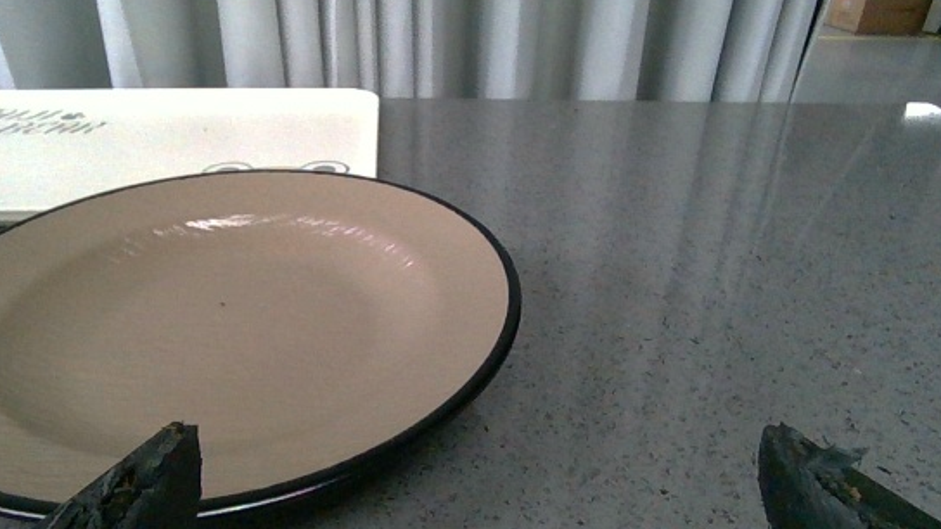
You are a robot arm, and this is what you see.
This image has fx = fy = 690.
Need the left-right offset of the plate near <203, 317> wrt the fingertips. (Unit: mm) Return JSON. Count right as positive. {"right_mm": -98}
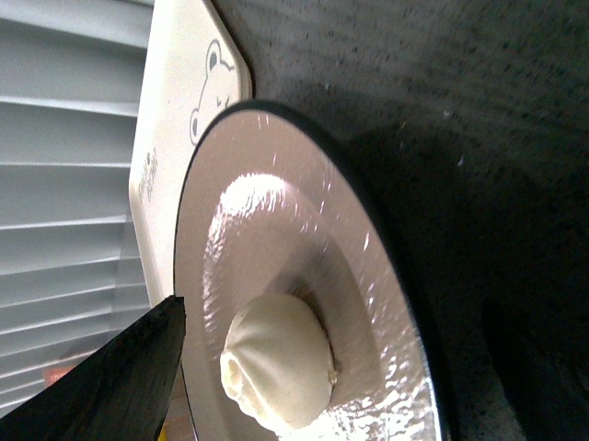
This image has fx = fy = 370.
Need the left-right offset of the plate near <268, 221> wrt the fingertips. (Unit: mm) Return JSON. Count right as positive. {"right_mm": -22}
